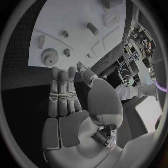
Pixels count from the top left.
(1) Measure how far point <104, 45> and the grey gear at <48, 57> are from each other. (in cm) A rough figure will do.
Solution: 27 centimeters
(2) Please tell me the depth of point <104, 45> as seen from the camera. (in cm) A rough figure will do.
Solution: 22 centimeters
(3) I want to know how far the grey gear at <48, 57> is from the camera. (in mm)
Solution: 114 millimeters
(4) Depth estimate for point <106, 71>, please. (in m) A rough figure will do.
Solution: 1.24 meters
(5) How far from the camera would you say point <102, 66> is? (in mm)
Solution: 513 millimeters
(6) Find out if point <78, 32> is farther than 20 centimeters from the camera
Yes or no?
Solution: No
